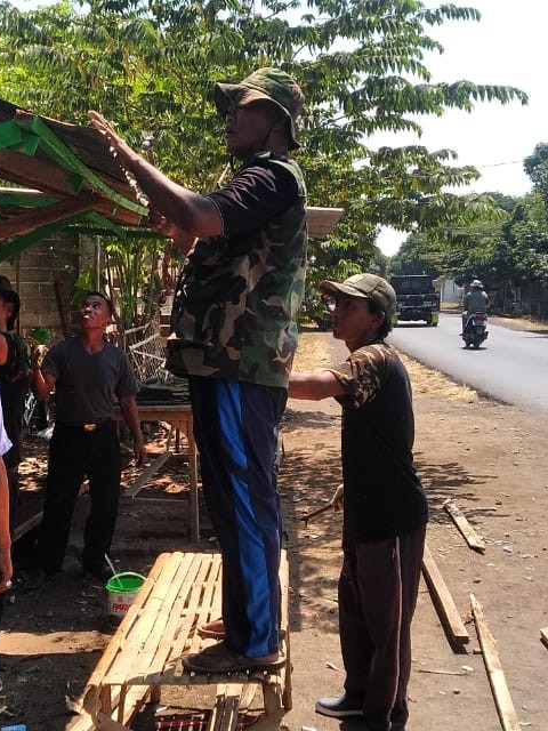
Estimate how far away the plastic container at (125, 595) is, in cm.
533.6
